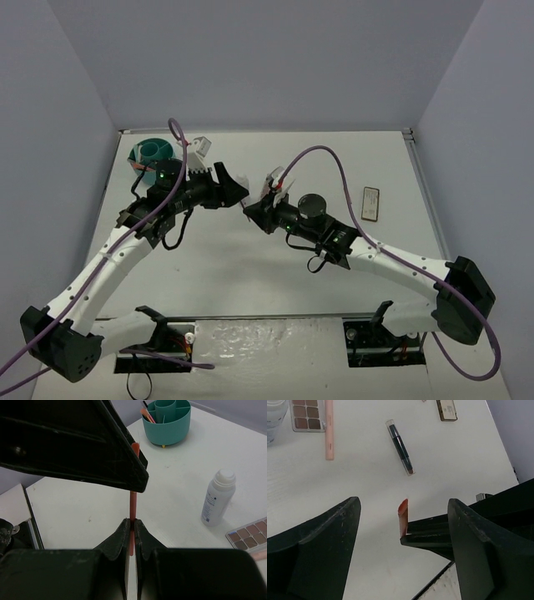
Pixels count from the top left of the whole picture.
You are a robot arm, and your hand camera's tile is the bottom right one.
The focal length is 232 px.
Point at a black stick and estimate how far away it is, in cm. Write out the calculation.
Pixel: (400, 446)
Opposite edges: (388, 420), (411, 474)
Size in the image = √((411 - 388)² + (474 - 420)²) = 59 px
True size ≈ 12.2 cm
Distance from the camera = focal length · true size / size in the image = 232 · 12.2 / 59 = 48.0 cm
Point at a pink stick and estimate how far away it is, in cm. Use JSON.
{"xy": [329, 423], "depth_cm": 40.0}
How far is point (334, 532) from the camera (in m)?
0.10
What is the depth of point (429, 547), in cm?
17.3
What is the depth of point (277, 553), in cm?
6.2
